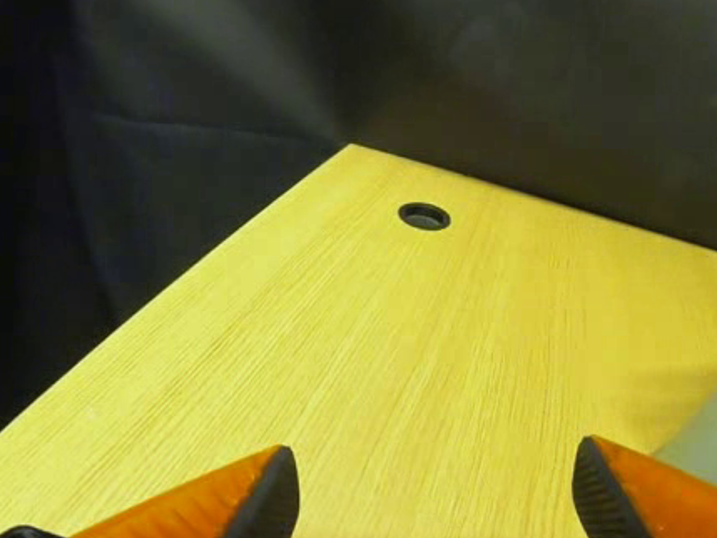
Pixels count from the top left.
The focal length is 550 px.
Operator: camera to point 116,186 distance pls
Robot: Roughly 0.656 m.
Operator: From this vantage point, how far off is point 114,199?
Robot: It's roughly 0.669 m from the lens.
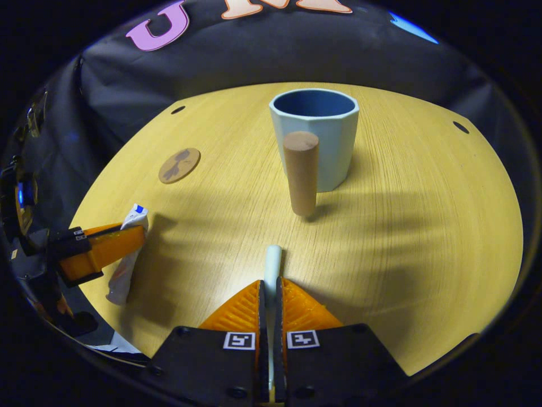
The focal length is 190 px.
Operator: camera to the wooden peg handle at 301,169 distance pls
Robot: Roughly 0.106 m.
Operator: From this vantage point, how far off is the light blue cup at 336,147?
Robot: It's roughly 0.132 m from the lens.
